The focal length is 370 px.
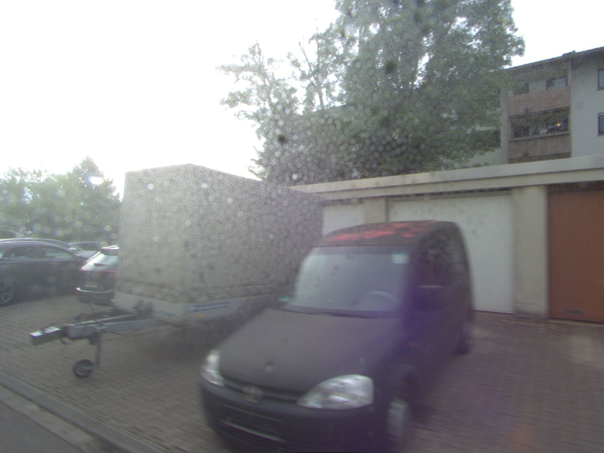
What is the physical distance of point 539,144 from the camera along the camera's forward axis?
22335 millimetres

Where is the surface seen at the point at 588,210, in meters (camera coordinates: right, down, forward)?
(4.77, -0.25, 5.90)

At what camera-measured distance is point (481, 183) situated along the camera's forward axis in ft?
22.2

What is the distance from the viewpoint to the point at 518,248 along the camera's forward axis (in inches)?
252

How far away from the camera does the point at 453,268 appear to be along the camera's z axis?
13.6 feet

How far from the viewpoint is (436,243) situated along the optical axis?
4022 millimetres

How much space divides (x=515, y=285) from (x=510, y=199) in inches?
59.7

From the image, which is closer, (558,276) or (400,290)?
(400,290)

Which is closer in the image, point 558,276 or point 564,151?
point 558,276

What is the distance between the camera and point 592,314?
5810 mm

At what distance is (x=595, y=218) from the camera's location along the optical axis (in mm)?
5841

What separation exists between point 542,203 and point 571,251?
91 cm

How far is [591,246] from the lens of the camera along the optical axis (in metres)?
5.85

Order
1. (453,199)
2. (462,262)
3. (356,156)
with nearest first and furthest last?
(462,262) → (453,199) → (356,156)

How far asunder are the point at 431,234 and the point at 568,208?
12.3 ft

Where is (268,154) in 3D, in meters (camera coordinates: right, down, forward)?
(-1.45, -3.06, 16.65)

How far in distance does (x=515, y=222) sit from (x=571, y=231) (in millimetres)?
865

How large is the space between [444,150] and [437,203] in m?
9.17

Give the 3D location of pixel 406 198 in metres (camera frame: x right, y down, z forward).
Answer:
(2.22, -0.58, 7.75)

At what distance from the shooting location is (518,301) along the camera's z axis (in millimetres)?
6371

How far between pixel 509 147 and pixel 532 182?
65.3ft

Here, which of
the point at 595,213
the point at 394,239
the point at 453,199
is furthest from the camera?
the point at 453,199

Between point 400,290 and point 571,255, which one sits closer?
point 400,290
